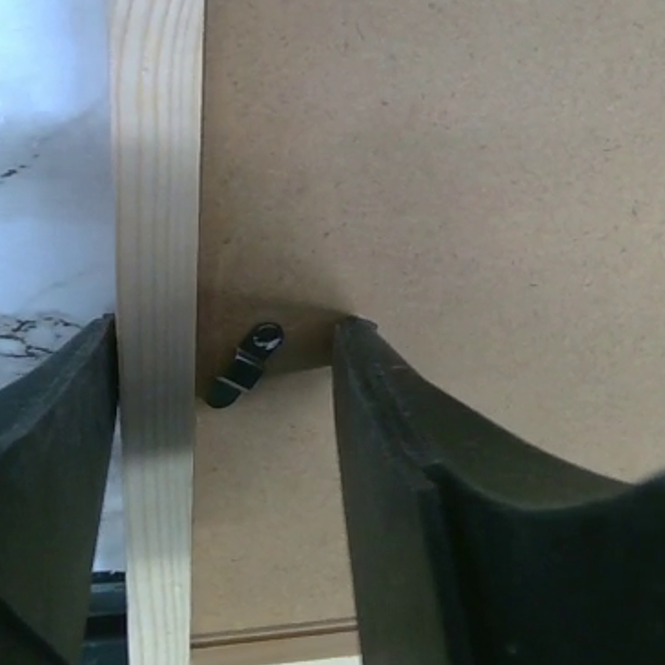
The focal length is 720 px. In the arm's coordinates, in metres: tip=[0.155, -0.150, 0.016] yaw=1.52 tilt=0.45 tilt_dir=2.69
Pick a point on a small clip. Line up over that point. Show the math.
Small clip: at (266, 337)
Spot straight below the gripper: (234, 340)
Gap right in the picture ≈ 0.007 m
Gap up in the picture ≈ 0.000 m
Picture right, in the arm's axes = (cos(yaw), sin(yaw)) = (cos(1.52), sin(1.52)) = (0.051, 0.999)
Picture up, in the arm's axes = (-sin(yaw), cos(yaw)) = (-0.999, 0.051)
Move = gap right · picture right + gap up · picture up = 0.007 · (0.051, 0.999) + 0.000 · (-0.999, 0.051) = (0.000, 0.007) m
Goal = tip + move = (0.155, -0.150) + (0.000, 0.007) = (0.155, -0.143) m
Distance to move = √(0.000² + 0.007²) = 0.007 m
Lined up to begin with (within 0.02 m)? 0.007 < 0.02, so yes
